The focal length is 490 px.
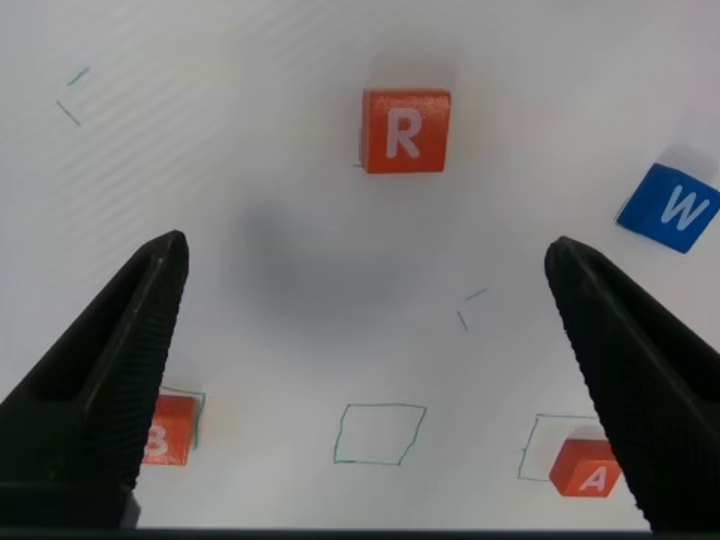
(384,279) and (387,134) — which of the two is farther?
(384,279)

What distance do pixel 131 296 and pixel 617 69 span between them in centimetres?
19.7

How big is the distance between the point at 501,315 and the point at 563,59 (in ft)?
0.37

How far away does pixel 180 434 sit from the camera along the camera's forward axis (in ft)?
0.70

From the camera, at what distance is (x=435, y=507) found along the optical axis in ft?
0.94

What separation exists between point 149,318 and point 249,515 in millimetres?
208

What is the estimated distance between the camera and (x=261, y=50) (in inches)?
6.65

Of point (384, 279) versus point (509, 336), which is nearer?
point (384, 279)

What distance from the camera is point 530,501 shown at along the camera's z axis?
0.30m

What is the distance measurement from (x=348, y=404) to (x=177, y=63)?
0.17m

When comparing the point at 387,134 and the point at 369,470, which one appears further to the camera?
the point at 369,470

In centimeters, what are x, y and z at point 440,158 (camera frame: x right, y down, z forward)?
(2.9, -4.1, 18.1)

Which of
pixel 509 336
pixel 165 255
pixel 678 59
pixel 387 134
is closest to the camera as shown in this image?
pixel 165 255

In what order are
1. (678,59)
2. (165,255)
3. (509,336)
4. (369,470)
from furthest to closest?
(369,470) > (509,336) > (678,59) > (165,255)

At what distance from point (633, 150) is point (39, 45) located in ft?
0.76

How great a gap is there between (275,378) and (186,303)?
0.06 metres

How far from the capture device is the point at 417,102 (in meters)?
0.17

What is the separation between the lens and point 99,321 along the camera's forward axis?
3.45 inches

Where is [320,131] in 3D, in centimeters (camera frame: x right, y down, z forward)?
(-1.5, -5.3, 18.4)

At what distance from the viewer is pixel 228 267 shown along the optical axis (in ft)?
0.66

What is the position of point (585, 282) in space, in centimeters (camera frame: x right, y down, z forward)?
(4.9, 0.3, 10.9)

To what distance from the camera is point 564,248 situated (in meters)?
0.12

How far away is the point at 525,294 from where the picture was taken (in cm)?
23.3
